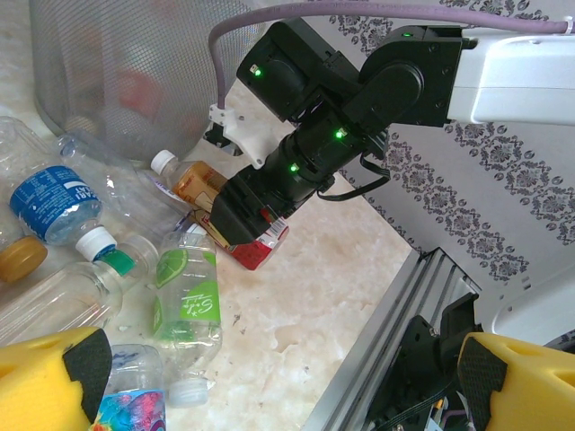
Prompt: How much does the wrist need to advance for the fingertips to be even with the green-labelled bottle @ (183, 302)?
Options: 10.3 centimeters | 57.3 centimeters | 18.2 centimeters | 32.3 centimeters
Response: 18.2 centimeters

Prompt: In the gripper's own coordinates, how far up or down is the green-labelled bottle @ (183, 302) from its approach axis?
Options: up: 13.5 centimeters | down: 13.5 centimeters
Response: down: 13.5 centimeters

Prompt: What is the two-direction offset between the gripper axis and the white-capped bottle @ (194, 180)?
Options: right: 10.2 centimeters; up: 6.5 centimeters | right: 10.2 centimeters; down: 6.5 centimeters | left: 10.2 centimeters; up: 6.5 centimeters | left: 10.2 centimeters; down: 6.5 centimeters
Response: left: 10.2 centimeters; down: 6.5 centimeters

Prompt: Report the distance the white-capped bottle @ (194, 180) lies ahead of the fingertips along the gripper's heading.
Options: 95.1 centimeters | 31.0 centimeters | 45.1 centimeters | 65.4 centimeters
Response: 31.0 centimeters

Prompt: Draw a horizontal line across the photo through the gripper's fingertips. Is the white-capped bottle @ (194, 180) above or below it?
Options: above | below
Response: above

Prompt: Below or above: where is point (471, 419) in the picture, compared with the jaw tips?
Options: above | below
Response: below

